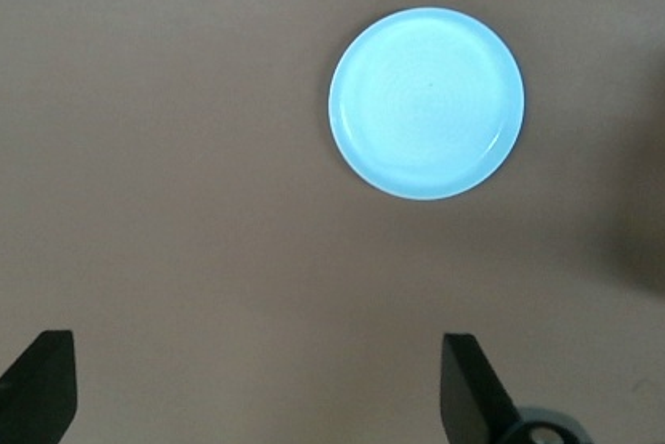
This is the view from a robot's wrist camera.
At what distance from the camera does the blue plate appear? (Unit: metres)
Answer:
0.613 metres.
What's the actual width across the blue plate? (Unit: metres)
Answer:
0.186 metres.
